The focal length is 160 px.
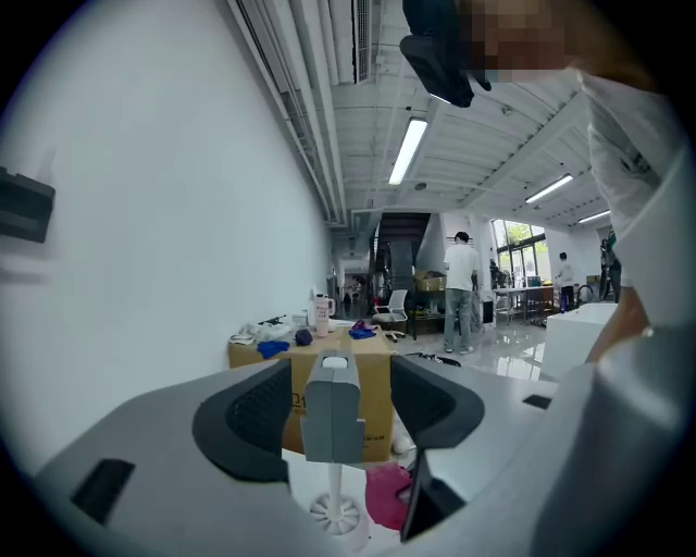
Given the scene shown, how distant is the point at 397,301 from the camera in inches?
113.72

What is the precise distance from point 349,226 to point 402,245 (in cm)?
145.9

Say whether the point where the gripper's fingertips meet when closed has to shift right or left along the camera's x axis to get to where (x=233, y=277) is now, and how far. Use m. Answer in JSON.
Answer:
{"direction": "left", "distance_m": 0.569}

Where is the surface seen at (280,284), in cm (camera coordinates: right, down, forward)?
(-52.1, 2.2, 130.6)

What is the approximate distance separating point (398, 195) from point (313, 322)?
3024 mm

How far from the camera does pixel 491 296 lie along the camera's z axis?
8.192ft

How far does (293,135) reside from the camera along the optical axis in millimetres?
1271

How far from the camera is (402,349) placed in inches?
87.64

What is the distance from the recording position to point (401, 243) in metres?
3.525

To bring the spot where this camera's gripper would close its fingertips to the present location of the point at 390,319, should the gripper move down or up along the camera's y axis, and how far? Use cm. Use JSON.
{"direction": "down", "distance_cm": 57.5}

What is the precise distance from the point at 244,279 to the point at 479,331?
11.926ft

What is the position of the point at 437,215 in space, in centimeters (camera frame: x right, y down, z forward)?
(228.2, -159.7, 351.1)

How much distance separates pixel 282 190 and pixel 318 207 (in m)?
1.587

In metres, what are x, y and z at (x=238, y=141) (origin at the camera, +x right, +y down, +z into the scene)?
(-0.597, -0.801, 0.676)

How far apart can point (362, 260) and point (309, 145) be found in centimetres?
296.6

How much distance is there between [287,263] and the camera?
1.468 m

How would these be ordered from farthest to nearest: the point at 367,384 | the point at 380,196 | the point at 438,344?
the point at 380,196 → the point at 438,344 → the point at 367,384

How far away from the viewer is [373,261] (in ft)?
13.586

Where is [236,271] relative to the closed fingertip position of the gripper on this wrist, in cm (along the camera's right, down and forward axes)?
(-56.8, -10.8, 66.7)

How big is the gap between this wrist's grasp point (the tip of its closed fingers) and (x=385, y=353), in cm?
58.8

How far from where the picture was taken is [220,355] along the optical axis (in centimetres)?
61.5

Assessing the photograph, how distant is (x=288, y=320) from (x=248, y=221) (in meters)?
0.779

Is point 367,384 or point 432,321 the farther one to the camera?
point 432,321

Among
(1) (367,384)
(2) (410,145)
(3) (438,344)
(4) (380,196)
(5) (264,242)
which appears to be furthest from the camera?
(4) (380,196)

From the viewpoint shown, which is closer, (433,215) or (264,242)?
(264,242)

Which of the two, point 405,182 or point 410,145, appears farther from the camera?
point 405,182

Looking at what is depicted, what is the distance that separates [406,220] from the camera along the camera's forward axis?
401.2 cm
